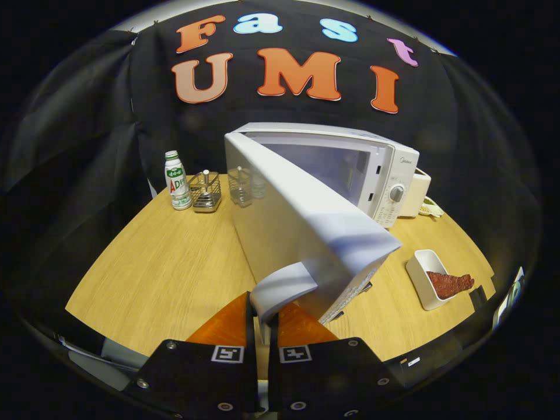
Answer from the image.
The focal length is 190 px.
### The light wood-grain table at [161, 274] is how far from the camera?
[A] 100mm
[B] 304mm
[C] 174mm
[B]

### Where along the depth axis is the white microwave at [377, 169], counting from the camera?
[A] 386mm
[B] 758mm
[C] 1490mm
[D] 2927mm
[A]

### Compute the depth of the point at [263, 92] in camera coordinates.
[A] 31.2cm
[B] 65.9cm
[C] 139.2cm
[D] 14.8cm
[B]

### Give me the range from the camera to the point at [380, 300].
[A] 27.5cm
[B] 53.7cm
[A]

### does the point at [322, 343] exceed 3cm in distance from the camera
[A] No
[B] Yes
[B]

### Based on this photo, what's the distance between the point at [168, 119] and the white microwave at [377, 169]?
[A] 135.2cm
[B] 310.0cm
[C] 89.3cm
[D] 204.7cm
[C]

